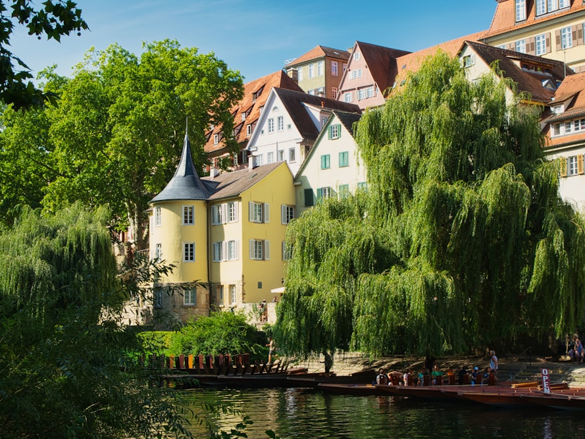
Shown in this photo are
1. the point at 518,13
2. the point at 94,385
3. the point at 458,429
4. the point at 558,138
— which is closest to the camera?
the point at 94,385

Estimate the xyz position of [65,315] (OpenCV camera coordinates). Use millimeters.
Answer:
(-3488, 1476, 13068)

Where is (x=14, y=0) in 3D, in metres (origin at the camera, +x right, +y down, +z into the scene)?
(-3.22, -2.54, 9.86)

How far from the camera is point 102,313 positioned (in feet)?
45.9

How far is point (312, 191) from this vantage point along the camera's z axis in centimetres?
4915

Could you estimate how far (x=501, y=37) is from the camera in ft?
213

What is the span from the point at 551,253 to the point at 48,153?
124ft

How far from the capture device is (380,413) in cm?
2453

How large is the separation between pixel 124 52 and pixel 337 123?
16.0 meters

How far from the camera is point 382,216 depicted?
30490mm

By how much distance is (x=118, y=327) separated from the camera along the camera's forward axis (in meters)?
13.7

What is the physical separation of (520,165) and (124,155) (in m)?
27.7

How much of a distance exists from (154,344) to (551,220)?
1662 cm

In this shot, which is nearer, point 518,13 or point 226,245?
point 226,245

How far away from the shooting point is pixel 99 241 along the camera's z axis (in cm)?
4277

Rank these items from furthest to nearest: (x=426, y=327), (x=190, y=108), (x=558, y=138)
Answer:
(x=190, y=108) > (x=558, y=138) > (x=426, y=327)

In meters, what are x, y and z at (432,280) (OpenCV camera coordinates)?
(4.45, 1.92, 26.92)

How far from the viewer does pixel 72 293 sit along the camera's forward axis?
13263 millimetres

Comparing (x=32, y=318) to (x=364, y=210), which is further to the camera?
(x=364, y=210)

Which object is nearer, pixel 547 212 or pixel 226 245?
pixel 547 212

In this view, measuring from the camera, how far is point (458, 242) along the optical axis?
27.8 m

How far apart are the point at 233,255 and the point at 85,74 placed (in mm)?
16013

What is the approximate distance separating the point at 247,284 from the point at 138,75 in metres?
14.9
